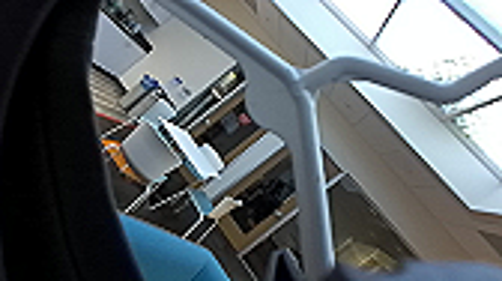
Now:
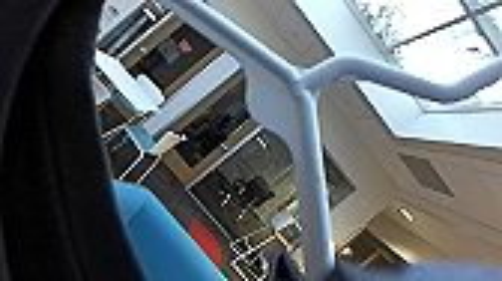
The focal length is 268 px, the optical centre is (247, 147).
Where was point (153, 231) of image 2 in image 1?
out of view
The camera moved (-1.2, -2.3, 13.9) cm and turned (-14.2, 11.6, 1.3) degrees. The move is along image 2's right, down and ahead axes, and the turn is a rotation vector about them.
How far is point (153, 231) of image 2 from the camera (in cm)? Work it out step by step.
In image 1: out of view, so can't triangulate
Depth: about 125.5 cm
